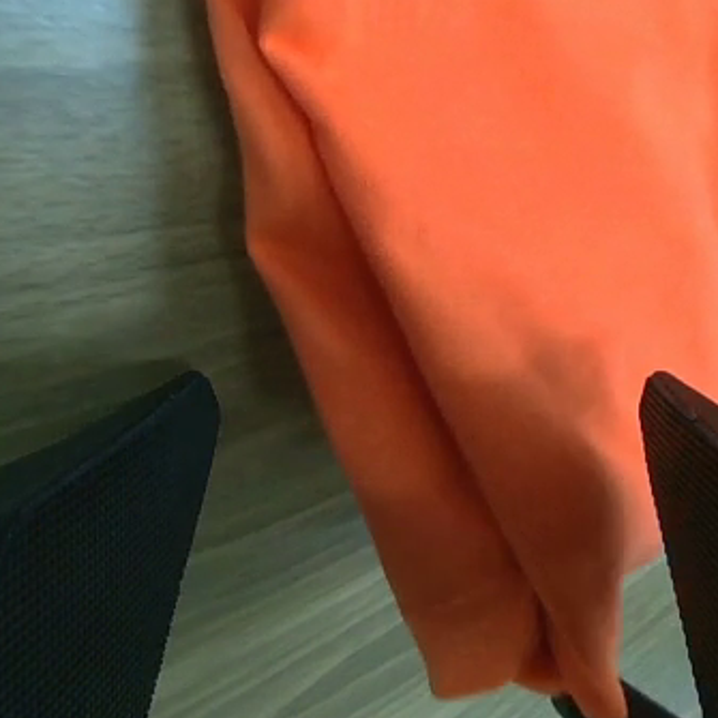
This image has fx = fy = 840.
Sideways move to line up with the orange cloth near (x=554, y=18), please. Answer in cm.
Close to 2.4 centimetres right.

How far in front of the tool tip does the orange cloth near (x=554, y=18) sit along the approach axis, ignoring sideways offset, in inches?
It's 2.3 inches.

